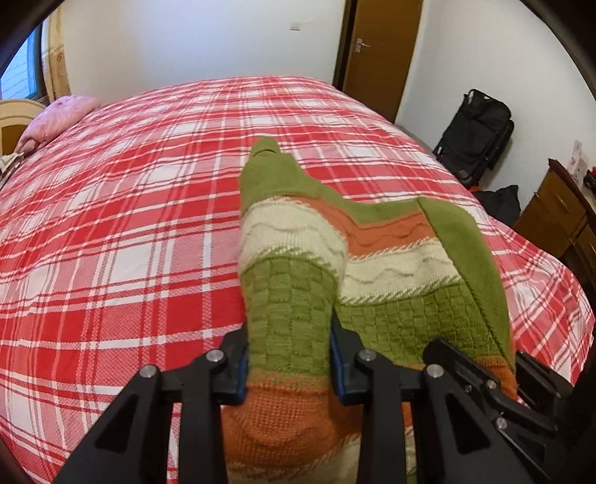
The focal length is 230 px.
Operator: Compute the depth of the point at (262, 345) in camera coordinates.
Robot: It's 0.089 metres away.
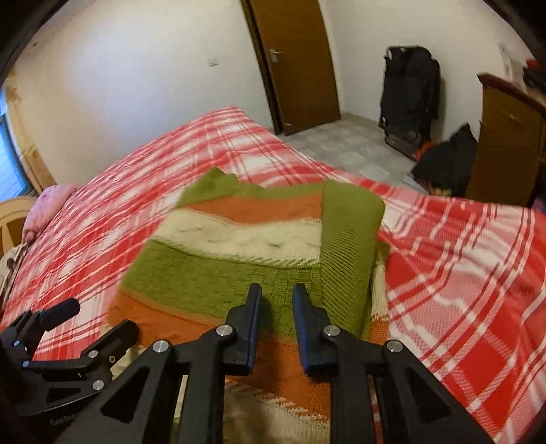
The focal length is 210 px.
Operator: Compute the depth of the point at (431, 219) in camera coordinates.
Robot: It's 0.214 metres away.
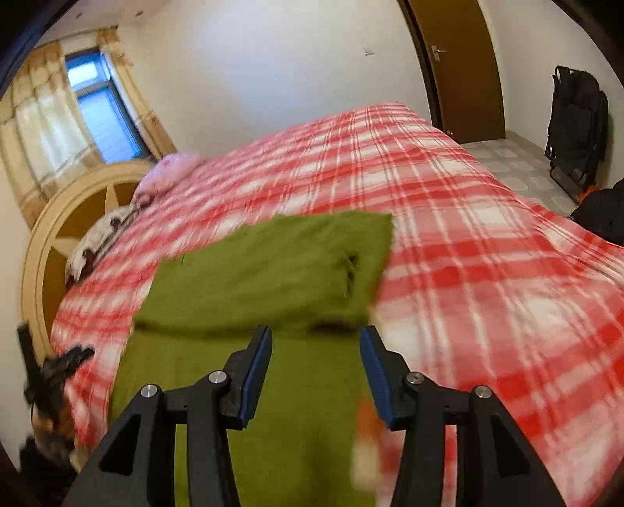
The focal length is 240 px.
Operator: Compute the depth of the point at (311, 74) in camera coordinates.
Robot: It's 1.656 metres away.
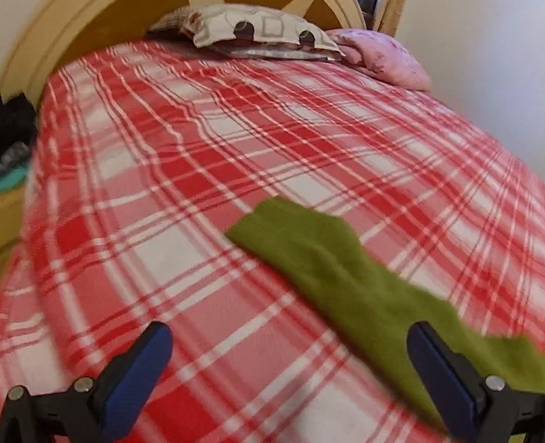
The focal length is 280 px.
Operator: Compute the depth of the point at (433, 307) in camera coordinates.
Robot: It's 0.204 metres away.
